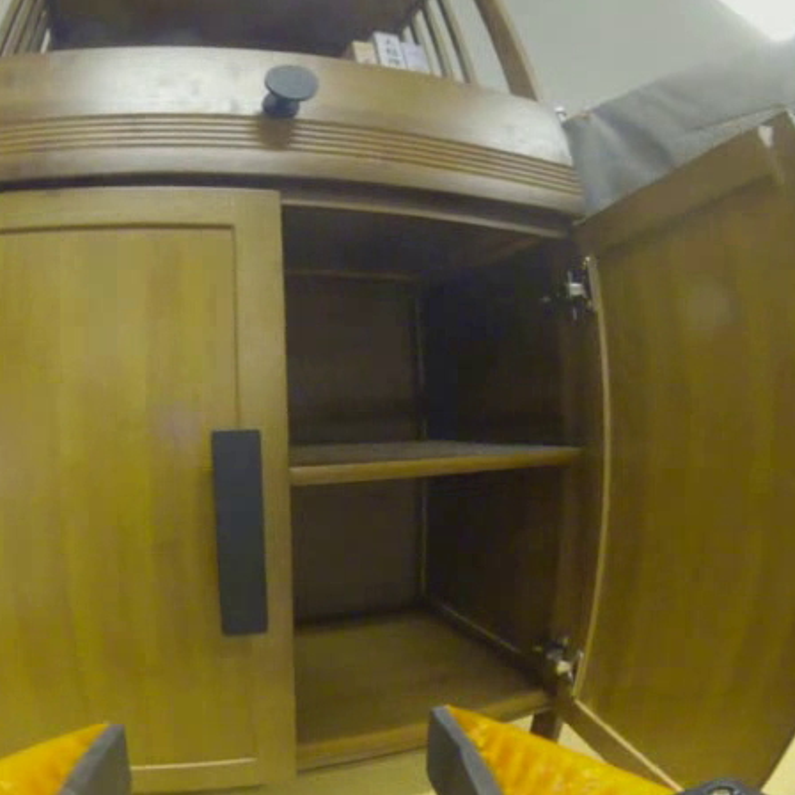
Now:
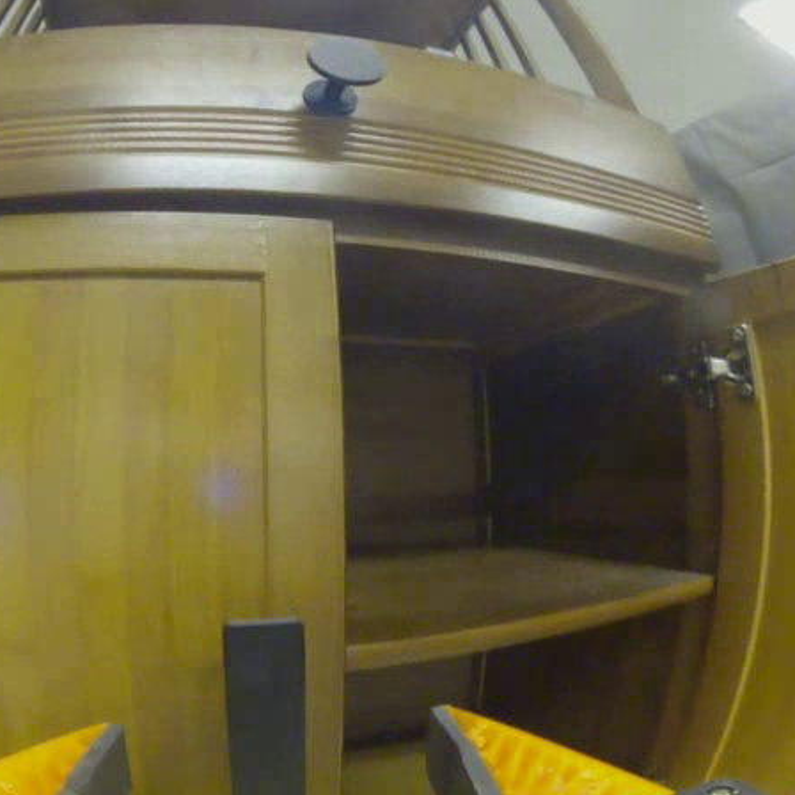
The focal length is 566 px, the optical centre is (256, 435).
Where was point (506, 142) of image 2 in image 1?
[416, 132]
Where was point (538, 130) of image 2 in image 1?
[442, 121]
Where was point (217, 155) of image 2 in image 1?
[197, 148]
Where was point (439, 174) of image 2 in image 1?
[362, 158]
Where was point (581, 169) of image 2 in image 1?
[475, 149]
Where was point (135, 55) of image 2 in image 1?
[138, 73]
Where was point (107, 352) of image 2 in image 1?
[130, 275]
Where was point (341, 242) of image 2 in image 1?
[288, 204]
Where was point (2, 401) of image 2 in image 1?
[66, 305]
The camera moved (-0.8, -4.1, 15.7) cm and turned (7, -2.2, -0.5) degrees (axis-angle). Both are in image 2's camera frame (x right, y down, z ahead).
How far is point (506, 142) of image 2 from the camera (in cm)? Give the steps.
Same point in image 1: (416, 132)
Lens distortion: too large to triangulate
Estimated depth: about 29.0 cm
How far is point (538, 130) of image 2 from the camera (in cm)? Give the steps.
Same point in image 1: (442, 121)
Lens distortion: too large to triangulate
Estimated depth: about 29.8 cm
